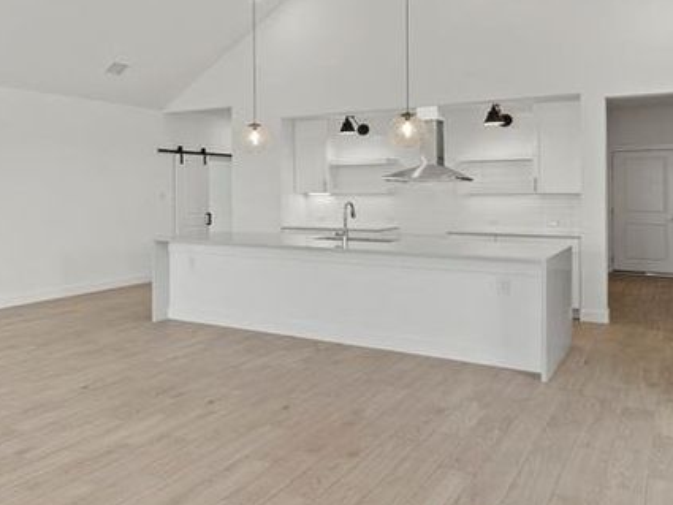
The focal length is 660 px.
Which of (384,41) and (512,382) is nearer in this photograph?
(512,382)

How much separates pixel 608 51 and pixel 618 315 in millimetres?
2740

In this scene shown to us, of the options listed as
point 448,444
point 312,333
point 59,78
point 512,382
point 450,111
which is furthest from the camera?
point 450,111

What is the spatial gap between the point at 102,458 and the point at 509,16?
19.9 ft

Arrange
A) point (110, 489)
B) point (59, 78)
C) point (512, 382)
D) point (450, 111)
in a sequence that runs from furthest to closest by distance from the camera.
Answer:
point (450, 111), point (59, 78), point (512, 382), point (110, 489)

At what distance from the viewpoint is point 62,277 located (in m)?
8.08

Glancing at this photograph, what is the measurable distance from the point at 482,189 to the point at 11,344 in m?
5.69

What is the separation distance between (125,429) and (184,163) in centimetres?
700

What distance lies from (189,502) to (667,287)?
8.25 m

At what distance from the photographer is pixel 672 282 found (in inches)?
393

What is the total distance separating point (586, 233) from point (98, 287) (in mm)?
5892

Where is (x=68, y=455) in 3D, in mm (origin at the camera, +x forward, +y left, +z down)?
(3335, 1386, 1033)

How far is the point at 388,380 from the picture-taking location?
4834 millimetres

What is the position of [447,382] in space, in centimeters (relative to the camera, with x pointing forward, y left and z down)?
(485, -71, 87)

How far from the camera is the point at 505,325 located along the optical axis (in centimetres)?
522

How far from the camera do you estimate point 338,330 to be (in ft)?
19.3

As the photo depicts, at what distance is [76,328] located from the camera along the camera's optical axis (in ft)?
20.5

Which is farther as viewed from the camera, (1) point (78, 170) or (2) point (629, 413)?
(1) point (78, 170)

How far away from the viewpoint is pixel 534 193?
832cm

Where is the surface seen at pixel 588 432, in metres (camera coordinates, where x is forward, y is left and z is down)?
(3.99, -1.32, 0.96)

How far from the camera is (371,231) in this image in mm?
7629

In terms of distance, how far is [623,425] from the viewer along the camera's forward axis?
13.6 feet

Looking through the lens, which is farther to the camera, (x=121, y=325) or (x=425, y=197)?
(x=425, y=197)
